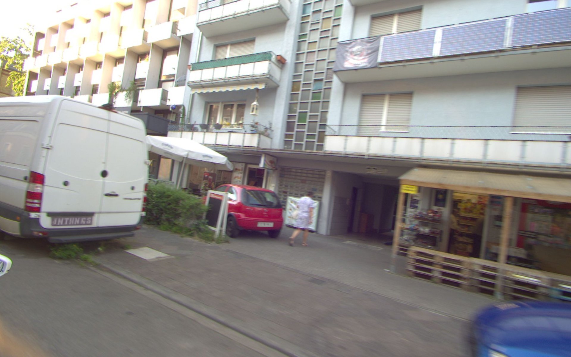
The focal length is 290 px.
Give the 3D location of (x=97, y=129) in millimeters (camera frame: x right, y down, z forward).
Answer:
(-3257, -944, 5040)

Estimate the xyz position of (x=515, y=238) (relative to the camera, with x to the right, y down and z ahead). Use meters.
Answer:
(6.38, 1.38, 8.19)

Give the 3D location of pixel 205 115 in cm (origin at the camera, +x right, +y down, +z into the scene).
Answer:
(-408, -341, 1472)

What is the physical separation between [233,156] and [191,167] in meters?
3.27

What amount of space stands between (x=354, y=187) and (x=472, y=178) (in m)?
6.85

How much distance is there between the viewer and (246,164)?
1334cm

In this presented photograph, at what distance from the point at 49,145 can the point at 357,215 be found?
1228 cm

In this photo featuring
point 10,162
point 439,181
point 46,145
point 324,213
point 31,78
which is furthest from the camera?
point 31,78

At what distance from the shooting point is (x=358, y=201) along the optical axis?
14.4 m

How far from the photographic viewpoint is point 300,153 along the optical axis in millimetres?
10358

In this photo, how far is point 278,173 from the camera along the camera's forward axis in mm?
12296

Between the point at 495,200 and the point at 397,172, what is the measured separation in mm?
2798

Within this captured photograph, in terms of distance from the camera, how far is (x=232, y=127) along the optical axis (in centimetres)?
1357

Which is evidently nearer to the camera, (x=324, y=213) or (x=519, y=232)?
(x=519, y=232)

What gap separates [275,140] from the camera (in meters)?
12.1

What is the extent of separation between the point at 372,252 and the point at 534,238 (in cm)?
439

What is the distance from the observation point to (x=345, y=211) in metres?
12.6

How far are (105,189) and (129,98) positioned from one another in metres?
24.8

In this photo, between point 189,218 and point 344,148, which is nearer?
point 189,218

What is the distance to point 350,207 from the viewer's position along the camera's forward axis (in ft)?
42.8

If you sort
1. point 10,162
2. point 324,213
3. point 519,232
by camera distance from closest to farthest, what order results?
point 10,162 < point 519,232 < point 324,213

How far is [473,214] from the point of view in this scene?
1154 centimetres
